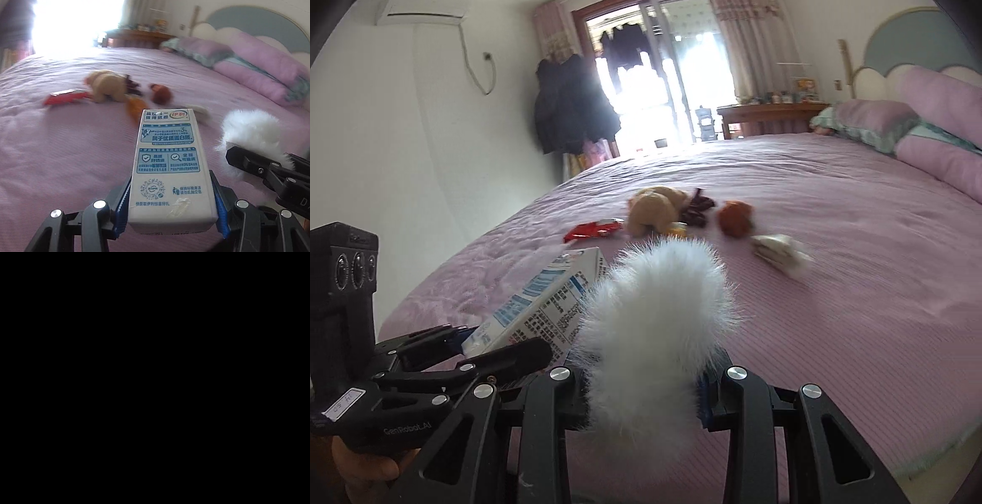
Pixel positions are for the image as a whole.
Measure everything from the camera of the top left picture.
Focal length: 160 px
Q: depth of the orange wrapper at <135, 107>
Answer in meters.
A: 0.299 m.
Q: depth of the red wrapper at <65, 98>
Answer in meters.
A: 0.289 m.
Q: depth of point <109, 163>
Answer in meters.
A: 0.195 m.
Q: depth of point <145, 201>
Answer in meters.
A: 0.085 m.
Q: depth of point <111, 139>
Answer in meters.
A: 0.236 m.
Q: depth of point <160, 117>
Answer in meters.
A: 0.151 m.
